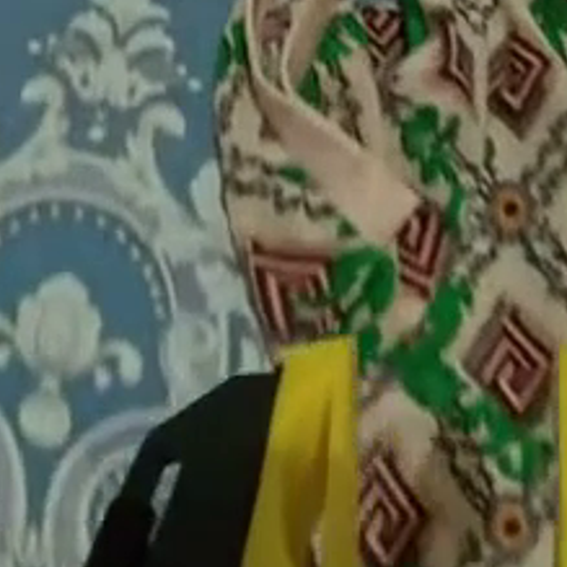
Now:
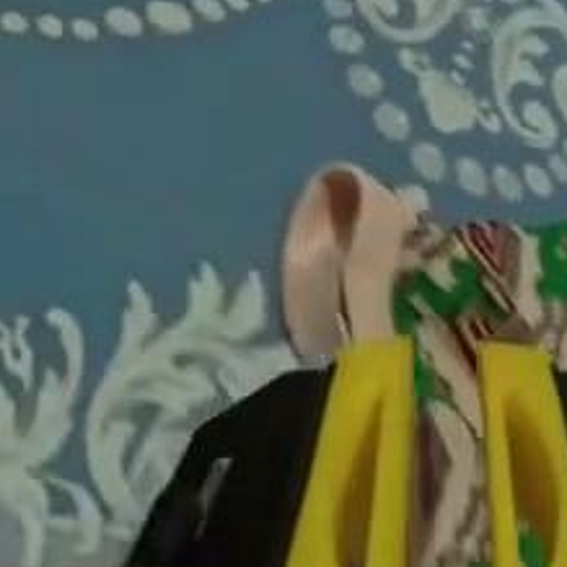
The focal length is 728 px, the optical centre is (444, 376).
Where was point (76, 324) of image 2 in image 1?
out of view
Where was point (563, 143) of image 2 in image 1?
out of view
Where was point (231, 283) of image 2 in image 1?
out of view
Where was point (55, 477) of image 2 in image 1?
out of view
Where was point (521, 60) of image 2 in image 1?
out of view
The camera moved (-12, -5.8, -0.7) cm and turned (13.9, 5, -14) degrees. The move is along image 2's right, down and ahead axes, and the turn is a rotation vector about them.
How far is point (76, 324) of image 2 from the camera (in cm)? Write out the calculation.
Same point in image 1: out of view, so can't triangulate
Estimated depth ≈ 22.9 cm
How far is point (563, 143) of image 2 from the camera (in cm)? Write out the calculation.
Same point in image 1: out of view, so can't triangulate
Estimated depth ≈ 40.1 cm
